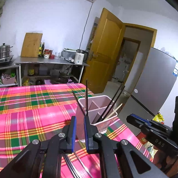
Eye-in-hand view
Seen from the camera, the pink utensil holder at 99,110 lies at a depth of 31.0 centimeters.
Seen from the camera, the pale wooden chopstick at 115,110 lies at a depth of 27.8 centimeters.
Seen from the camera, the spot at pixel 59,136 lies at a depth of 6.7 centimeters.
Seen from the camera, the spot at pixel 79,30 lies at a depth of 144.8 centimeters.
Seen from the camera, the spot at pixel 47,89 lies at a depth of 51.7 centimeters.
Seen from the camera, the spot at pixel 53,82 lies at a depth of 132.9 centimeters.
